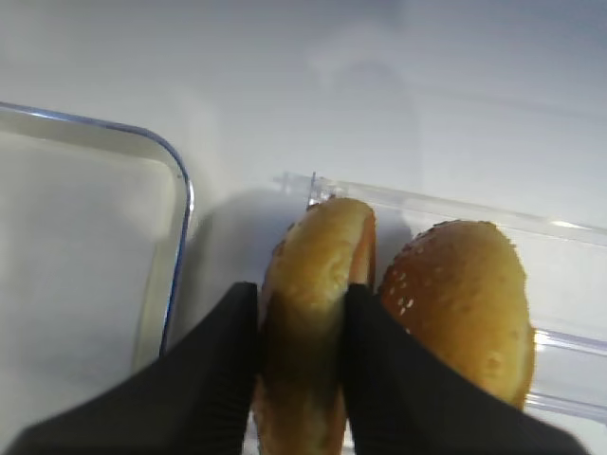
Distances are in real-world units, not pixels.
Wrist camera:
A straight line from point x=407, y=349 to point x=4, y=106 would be 0.211m long.
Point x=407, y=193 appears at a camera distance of 0.215m.
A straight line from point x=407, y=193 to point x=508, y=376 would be 0.113m long.
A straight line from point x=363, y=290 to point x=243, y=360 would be 0.034m long.
